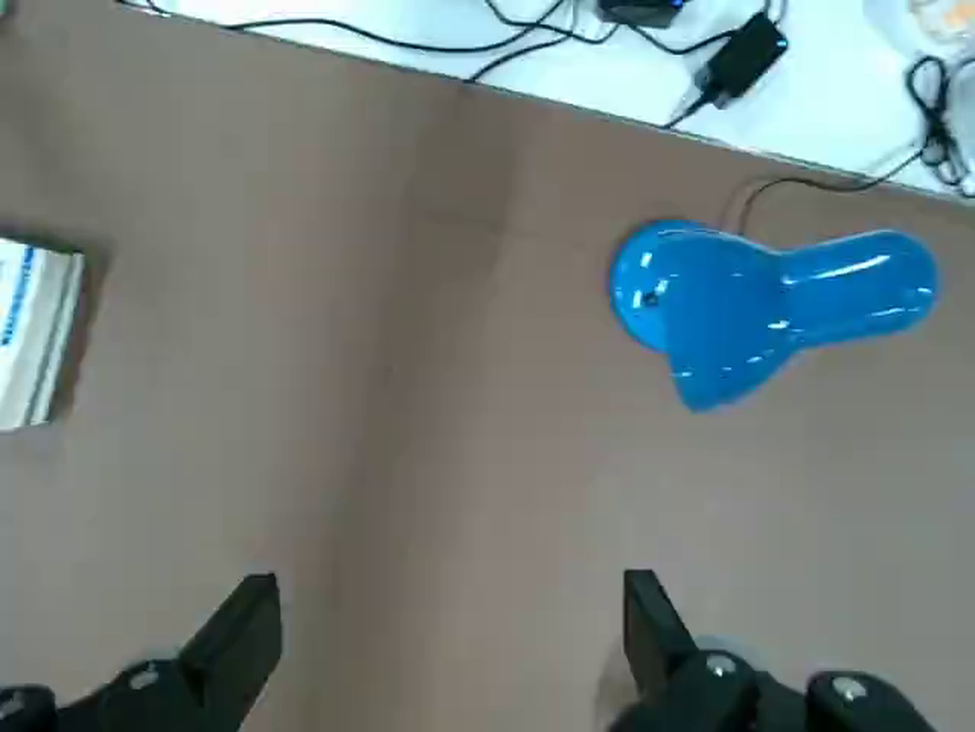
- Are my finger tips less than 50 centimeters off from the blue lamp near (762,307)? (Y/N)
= Y.
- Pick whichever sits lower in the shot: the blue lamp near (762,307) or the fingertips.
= The fingertips.
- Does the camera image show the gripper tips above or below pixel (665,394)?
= Below.
